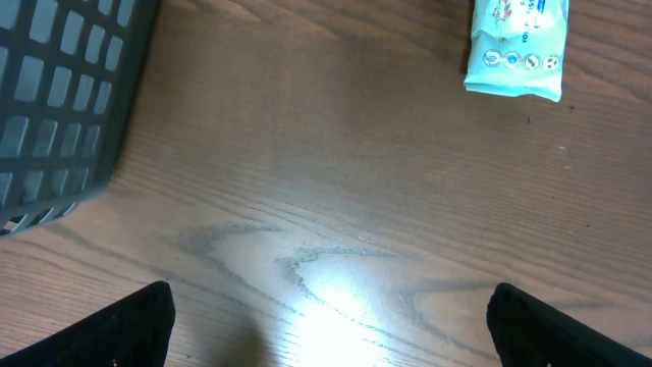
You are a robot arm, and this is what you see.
Please estimate how far the packet at column 520, row 30 lies ahead of the gripper tips along its pointing axis. For the fingertips to be even with the packet at column 520, row 30, the arm must advance 8.4 inches.
distance left right from fingers to the packet at column 520, row 30? The lateral shift required before the jaws line up with the packet at column 520, row 30 is 5.9 inches right.
Along the gripper frame's vertical axis, how far is the packet at column 520, row 30 from where the gripper points? In the wrist view, the vertical jog that puts the tool tip in line with the packet at column 520, row 30 is 2.7 inches up.
